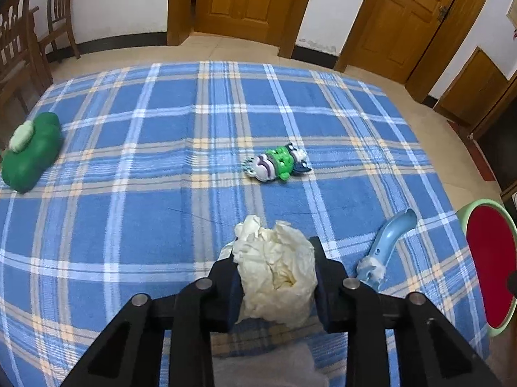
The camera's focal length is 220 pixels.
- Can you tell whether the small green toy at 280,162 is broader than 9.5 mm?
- Yes
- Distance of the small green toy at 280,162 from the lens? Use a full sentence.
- The camera is separated from the small green toy at 280,162 by 0.162 m.
